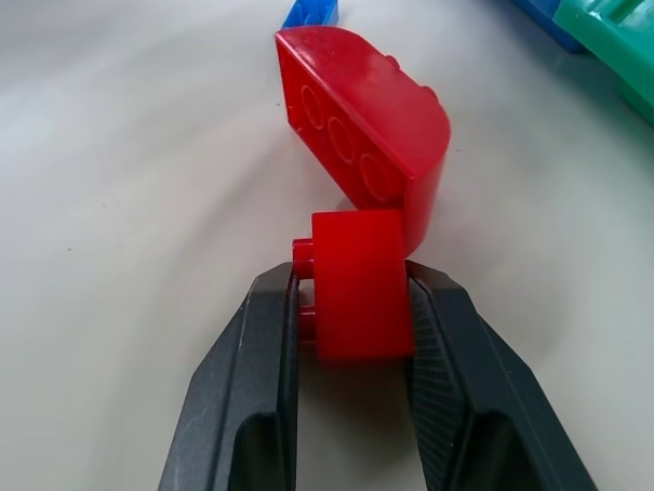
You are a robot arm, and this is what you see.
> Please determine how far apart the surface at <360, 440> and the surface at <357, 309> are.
approx. 31 mm
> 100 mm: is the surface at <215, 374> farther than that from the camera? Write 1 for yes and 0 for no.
0
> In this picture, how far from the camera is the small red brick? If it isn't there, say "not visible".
approx. 84 mm
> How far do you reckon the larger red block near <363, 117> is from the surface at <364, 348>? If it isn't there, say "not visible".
approx. 51 mm
